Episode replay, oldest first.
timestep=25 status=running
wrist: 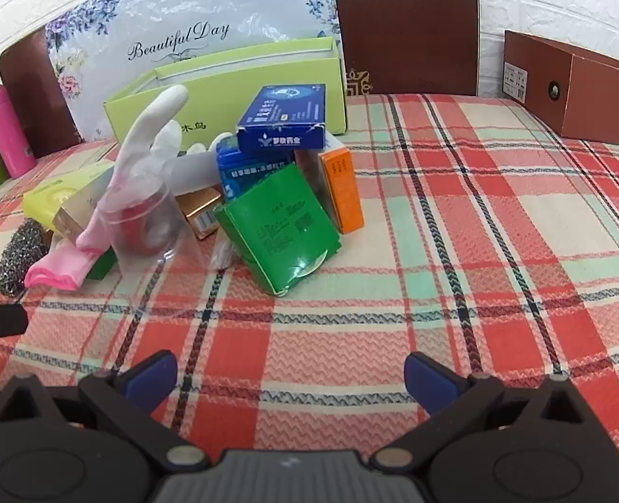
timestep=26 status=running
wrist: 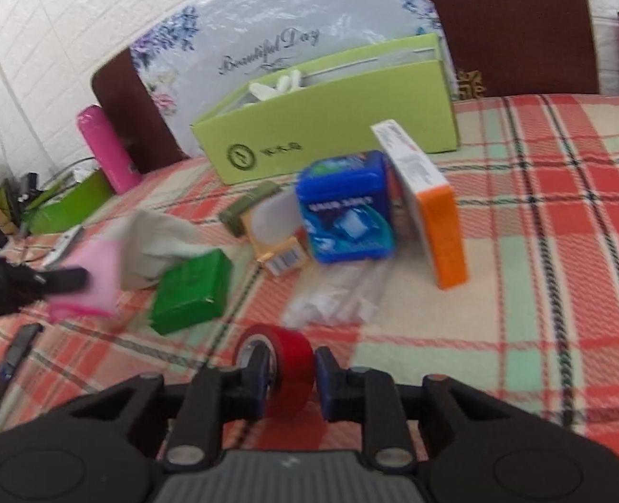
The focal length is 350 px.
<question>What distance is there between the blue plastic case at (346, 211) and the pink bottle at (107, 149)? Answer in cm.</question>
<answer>59.9 centimetres</answer>
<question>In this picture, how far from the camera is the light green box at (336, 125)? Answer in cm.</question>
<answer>32.4 centimetres</answer>
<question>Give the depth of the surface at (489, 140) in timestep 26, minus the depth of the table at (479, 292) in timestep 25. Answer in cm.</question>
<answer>9.4 centimetres</answer>
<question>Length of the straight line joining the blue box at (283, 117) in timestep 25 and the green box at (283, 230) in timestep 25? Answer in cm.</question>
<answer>7.4 centimetres</answer>
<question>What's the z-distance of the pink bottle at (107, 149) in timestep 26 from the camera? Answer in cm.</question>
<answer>59.9 centimetres</answer>
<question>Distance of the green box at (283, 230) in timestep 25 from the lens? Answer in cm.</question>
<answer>21.8 centimetres</answer>
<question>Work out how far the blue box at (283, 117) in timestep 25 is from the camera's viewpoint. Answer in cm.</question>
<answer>21.9 centimetres</answer>
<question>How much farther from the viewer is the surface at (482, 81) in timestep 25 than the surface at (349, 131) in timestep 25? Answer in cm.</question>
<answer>8.3 centimetres</answer>
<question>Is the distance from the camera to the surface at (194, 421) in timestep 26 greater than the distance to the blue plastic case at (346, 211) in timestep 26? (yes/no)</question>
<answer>no</answer>
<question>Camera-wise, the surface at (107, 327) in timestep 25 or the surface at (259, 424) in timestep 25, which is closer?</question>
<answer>the surface at (259, 424) in timestep 25</answer>
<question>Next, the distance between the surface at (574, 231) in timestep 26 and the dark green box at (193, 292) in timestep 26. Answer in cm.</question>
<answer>26.9 centimetres</answer>
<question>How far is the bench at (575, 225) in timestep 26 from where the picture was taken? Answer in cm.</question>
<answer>19.0 centimetres</answer>
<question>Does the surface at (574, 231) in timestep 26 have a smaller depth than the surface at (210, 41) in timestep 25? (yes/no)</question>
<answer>yes</answer>
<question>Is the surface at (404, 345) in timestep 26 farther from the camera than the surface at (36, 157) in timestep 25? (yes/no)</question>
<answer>no</answer>
